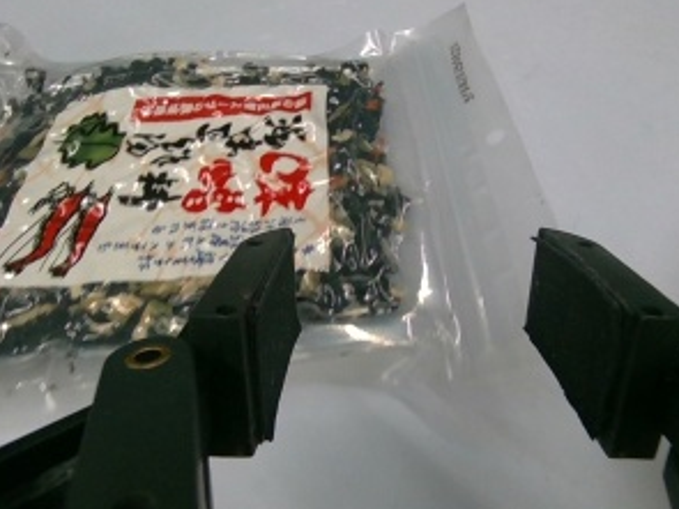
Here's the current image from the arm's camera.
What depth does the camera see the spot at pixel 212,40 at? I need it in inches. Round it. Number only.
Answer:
11
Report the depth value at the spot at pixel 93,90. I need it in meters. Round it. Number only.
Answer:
0.22
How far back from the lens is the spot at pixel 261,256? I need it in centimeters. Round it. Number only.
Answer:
9
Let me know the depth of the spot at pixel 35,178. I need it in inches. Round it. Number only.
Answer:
8
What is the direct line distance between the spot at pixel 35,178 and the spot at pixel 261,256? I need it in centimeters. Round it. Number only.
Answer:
15
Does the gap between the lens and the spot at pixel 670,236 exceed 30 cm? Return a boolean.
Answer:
False
